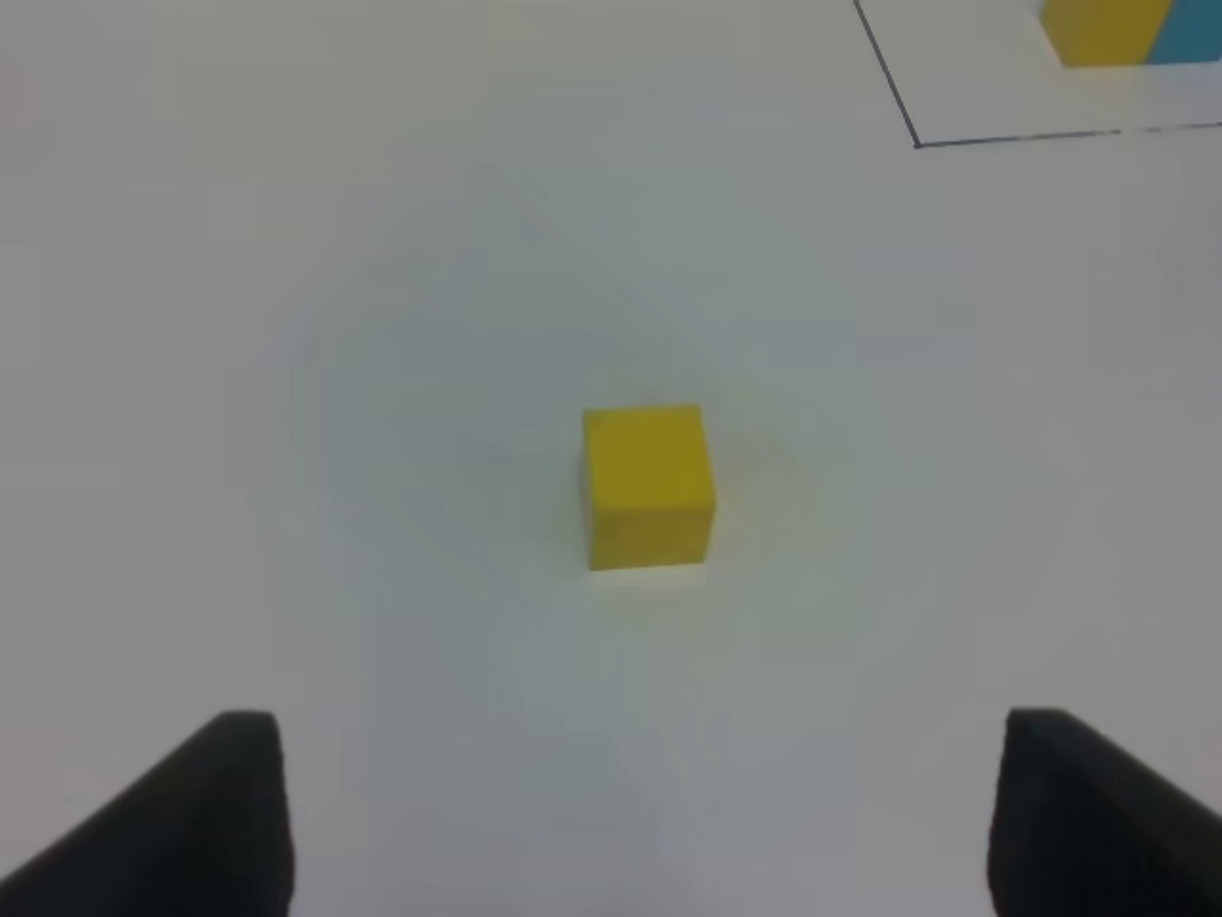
check: width of the small yellow cube < 7 centimetres? Answer: yep
